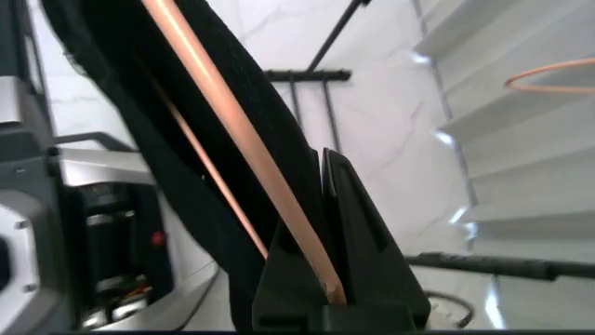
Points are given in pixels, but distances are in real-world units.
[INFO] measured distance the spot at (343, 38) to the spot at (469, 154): 76 cm.
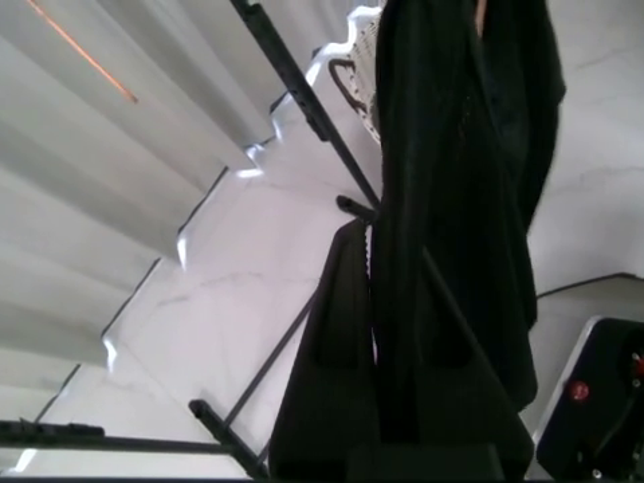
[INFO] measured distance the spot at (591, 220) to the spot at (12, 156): 137 cm.
